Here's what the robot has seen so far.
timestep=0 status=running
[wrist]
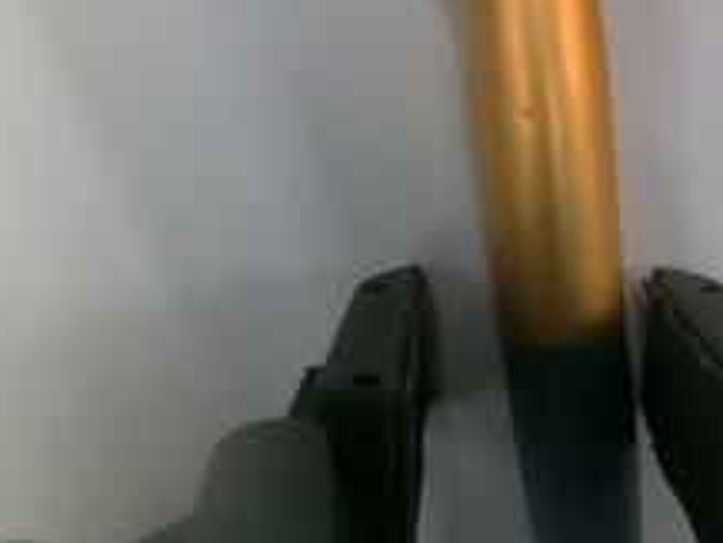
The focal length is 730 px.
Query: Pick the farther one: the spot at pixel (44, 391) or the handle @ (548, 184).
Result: The spot at pixel (44, 391).
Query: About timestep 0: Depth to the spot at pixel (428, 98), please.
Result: Roughly 9.9 cm.
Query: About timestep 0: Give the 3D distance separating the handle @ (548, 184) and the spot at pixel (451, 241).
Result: Roughly 2.4 cm.
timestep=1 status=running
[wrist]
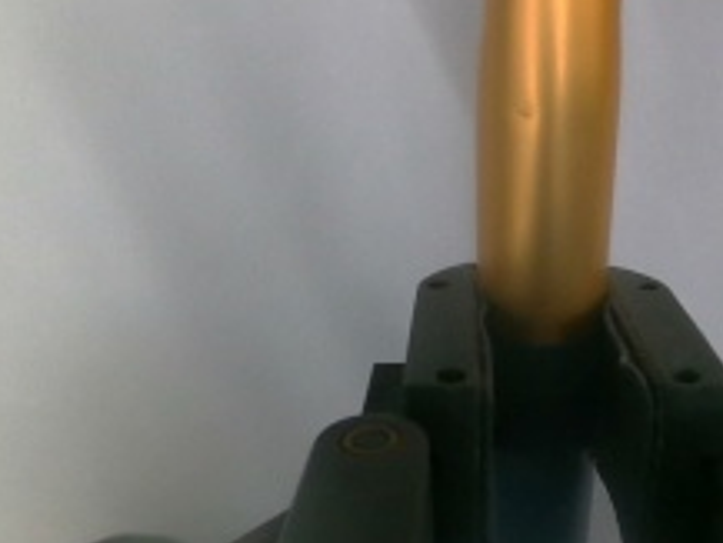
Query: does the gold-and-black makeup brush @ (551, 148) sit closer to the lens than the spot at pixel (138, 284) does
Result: Yes.
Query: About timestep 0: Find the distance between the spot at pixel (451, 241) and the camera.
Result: Roughly 10.3 cm.
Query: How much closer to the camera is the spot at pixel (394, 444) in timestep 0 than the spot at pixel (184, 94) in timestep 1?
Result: 6.5 cm.
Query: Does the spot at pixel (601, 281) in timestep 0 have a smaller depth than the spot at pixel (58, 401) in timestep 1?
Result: Yes.
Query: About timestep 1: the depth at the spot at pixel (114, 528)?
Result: Roughly 14.4 cm.
